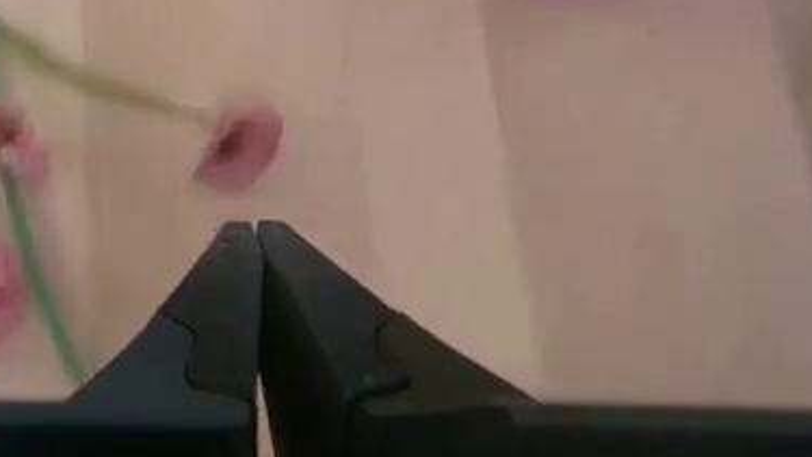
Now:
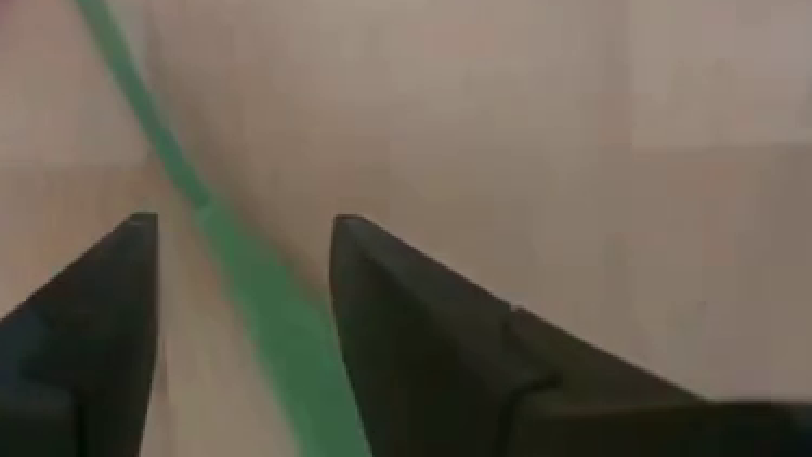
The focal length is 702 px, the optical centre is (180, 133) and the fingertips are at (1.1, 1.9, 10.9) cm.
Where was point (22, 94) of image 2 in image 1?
[17, 387]
